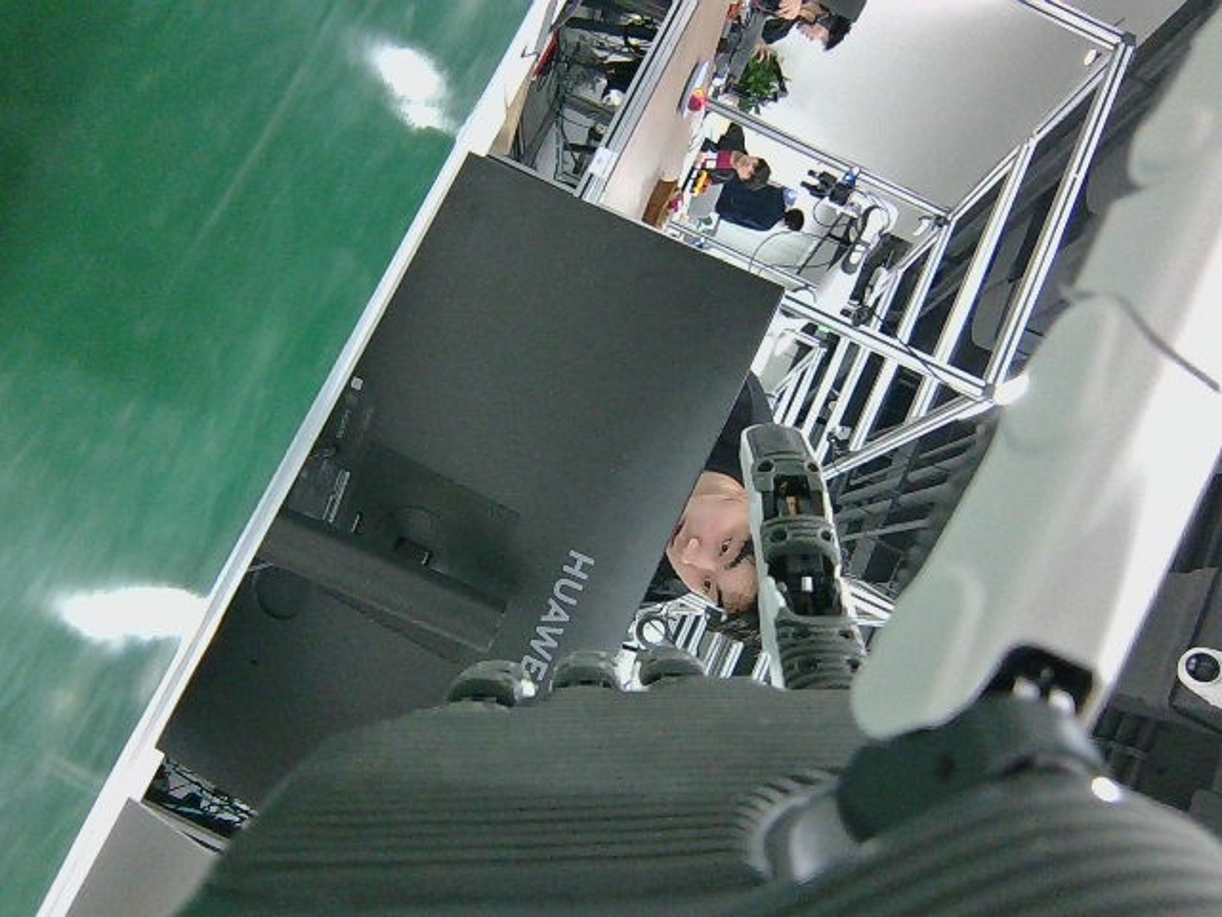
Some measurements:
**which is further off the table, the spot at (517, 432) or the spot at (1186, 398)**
The spot at (1186, 398)

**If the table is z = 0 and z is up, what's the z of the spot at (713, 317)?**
116 mm

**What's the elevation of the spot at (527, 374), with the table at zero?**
22 mm

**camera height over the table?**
69 mm

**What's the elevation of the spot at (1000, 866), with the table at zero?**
107 mm

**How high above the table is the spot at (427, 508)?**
0 mm

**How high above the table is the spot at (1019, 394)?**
101 mm

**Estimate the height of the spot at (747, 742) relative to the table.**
98 mm

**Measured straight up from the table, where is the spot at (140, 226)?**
0 mm

